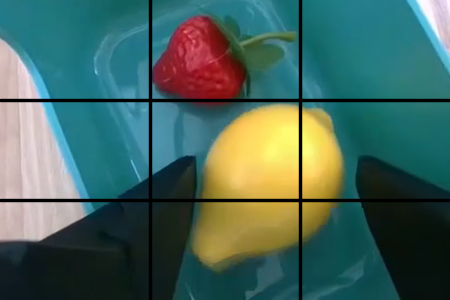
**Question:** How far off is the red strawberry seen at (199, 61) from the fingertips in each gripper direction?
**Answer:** Left: 2.7 cm, up: 3.3 cm, forward: 1.8 cm.

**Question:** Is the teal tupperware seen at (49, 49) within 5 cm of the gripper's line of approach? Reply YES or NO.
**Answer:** NO.

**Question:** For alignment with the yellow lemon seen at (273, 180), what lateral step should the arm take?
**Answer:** Left: 0.4 cm.

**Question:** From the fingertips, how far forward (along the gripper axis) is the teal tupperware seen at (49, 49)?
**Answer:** About 0.6 cm.

